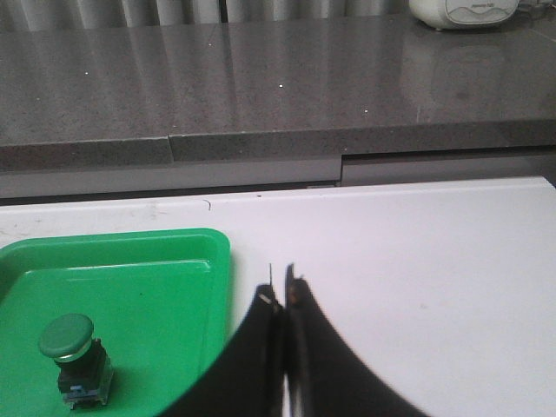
[request] Between the point at (x=510, y=354) and the point at (x=427, y=114), which is nearer the lens?
[reply] the point at (x=510, y=354)
[request] Between the point at (x=505, y=162) and the point at (x=338, y=354), which is nearer the lens?
[reply] the point at (x=338, y=354)
[request] How far away does the point at (x=122, y=135) sit from the point where this was shot? A rough figure will do.
[reply] 22 inches
[request] Give me the range from the camera to the point at (x=373, y=143). A rough figure will do.
[reply] 22 inches
[request] Give me the depth of the point at (x=107, y=234). A rough figure will do.
[reply] 19 inches
[request] I'd like to know the distance between the point at (x=338, y=354) and the point at (x=107, y=234). A rough figure will do.
[reply] 18 inches
[request] How far is the point at (x=373, y=143) located from the point at (x=510, y=354)? A rough figure will do.
[reply] 11 inches
